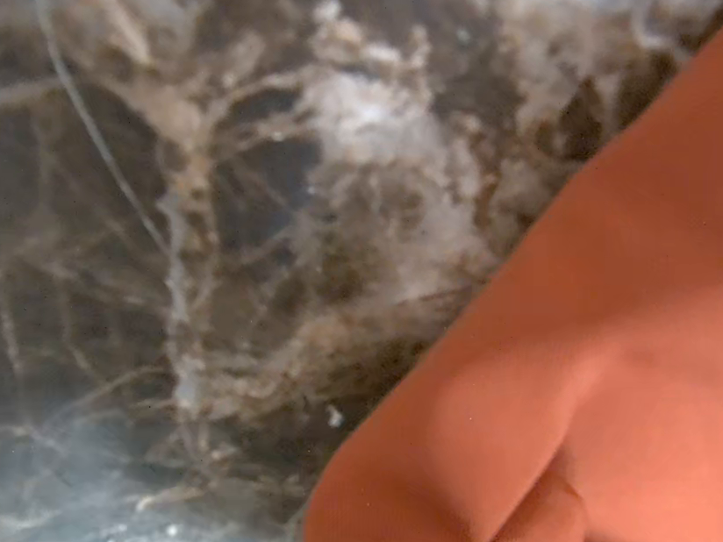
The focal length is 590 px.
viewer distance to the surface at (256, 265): 7.9 cm
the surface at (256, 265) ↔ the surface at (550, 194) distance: 4.2 cm
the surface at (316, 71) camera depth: 7.2 cm
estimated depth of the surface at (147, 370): 8.2 cm
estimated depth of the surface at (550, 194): 8.4 cm
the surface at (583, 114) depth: 8.0 cm
